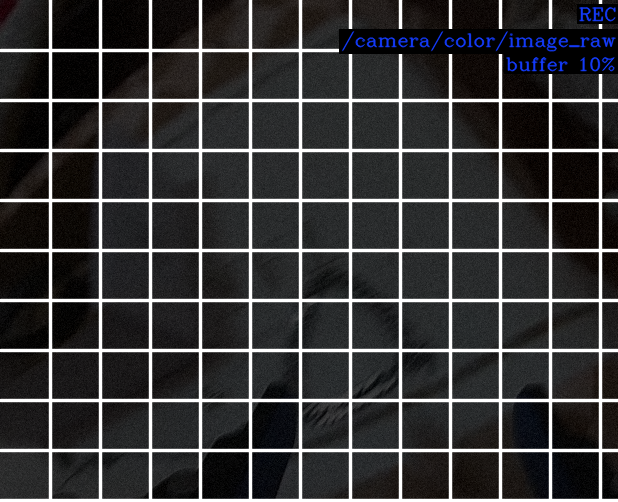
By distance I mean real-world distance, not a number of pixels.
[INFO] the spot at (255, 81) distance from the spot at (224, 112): 3.0 cm
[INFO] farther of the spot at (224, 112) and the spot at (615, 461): The spot at (224, 112)
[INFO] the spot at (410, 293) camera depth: 19.5 cm
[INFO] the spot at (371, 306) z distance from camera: 20.0 cm
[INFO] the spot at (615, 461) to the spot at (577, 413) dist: 2.5 cm
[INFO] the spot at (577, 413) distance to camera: 14.0 cm
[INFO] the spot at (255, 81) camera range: 30.5 cm
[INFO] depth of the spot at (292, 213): 24.1 cm
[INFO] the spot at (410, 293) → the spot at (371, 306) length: 1.8 cm
